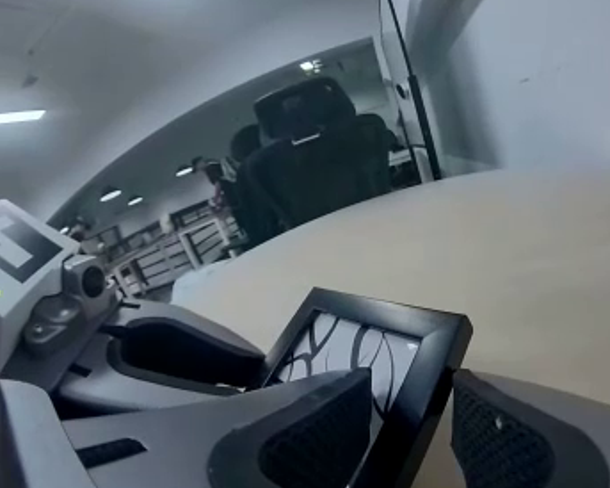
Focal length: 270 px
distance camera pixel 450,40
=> 1061 millimeters
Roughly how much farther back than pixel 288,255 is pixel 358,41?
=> 2068 millimeters
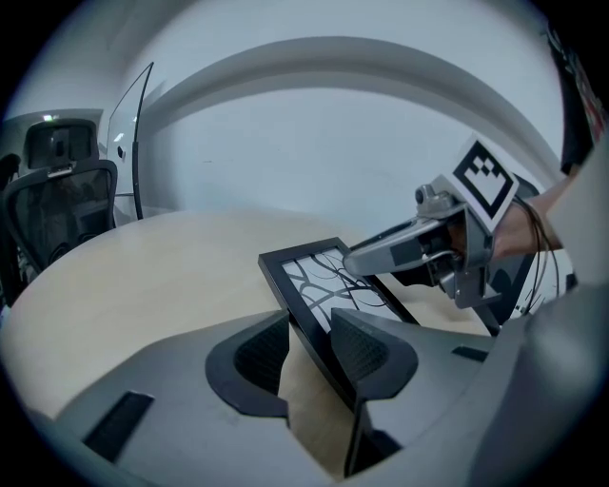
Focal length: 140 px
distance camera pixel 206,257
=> 242 millimeters
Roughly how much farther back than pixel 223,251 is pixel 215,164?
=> 405 millimeters
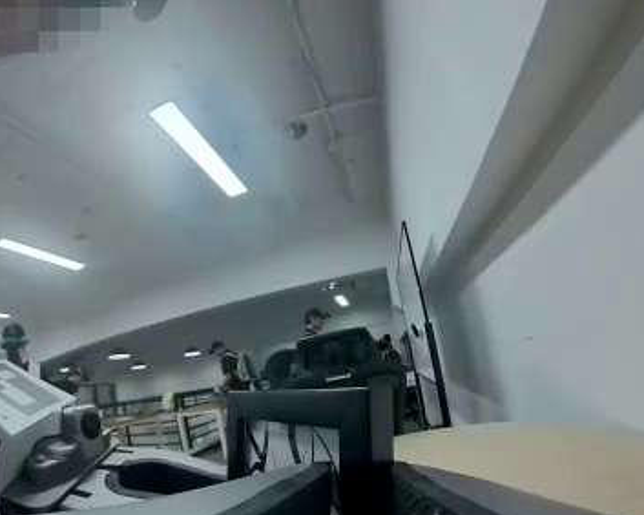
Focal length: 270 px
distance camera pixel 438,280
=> 1907 millimeters
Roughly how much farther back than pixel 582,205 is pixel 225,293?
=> 3421 millimeters
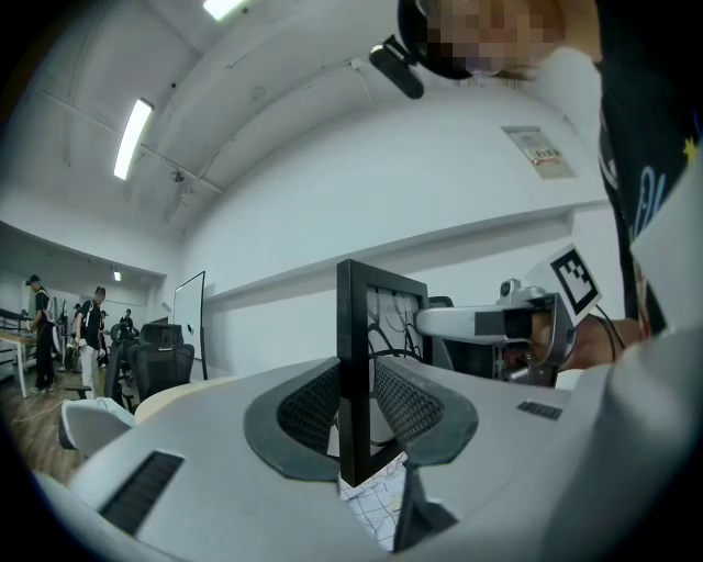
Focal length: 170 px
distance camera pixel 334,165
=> 1209 millimeters
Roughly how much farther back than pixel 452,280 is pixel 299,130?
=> 668 millimeters
